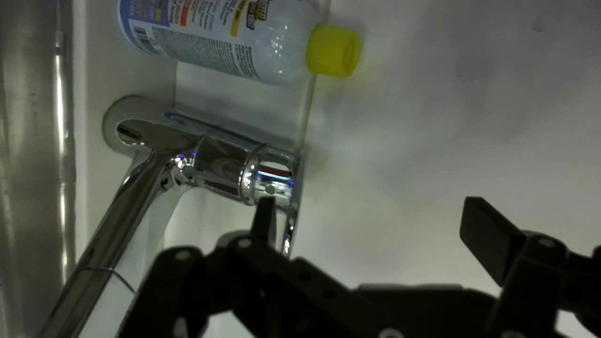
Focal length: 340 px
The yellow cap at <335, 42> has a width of 3.7 cm.
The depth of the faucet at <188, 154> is 27.0 cm.
